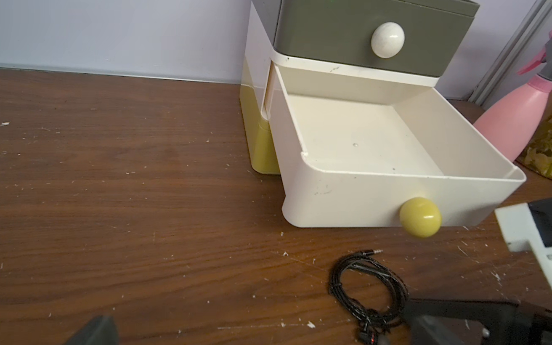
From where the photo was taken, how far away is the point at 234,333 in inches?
8.97

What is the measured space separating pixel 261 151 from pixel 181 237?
133 millimetres

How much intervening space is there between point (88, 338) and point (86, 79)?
0.474m

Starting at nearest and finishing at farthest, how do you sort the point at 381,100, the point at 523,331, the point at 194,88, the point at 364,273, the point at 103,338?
the point at 103,338
the point at 523,331
the point at 364,273
the point at 381,100
the point at 194,88

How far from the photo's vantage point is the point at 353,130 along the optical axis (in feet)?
1.090

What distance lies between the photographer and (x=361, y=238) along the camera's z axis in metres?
0.328

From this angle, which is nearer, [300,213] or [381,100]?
[300,213]

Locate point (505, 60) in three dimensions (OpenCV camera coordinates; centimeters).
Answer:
(56.0, -25.8, 69.7)

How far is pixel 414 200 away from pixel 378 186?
3.6cm

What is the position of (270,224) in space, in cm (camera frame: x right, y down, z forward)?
(-0.6, 5.3, 31.3)

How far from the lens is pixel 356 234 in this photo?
1.084ft

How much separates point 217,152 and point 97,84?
23.5 cm

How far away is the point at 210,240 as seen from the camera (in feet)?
0.927

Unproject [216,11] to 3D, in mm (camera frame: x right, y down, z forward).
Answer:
(-102, -256, 472)

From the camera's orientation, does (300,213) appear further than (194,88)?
No

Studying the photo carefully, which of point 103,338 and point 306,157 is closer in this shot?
point 103,338

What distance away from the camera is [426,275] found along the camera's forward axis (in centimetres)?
31.0

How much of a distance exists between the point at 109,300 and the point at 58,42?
42.1cm

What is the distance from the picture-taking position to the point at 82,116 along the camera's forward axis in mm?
377

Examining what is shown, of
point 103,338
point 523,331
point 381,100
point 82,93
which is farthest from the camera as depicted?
point 82,93

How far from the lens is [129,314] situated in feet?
0.722

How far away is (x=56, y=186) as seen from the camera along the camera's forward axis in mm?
289

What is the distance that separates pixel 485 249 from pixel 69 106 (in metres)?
0.576
